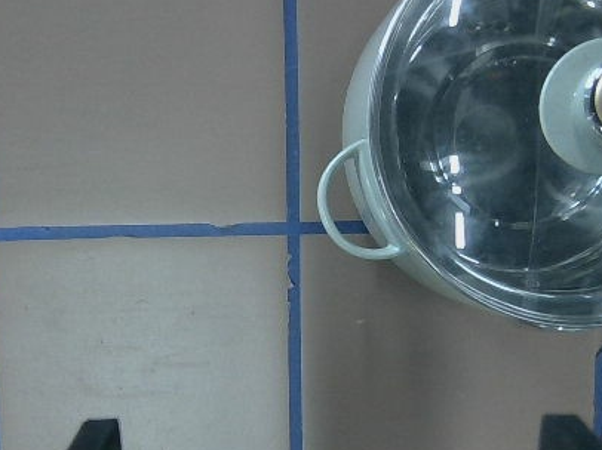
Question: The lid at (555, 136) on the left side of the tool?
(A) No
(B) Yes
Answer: A

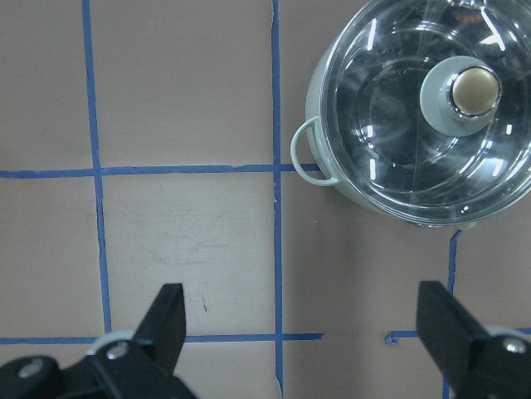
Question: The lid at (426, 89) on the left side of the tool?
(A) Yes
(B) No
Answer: B

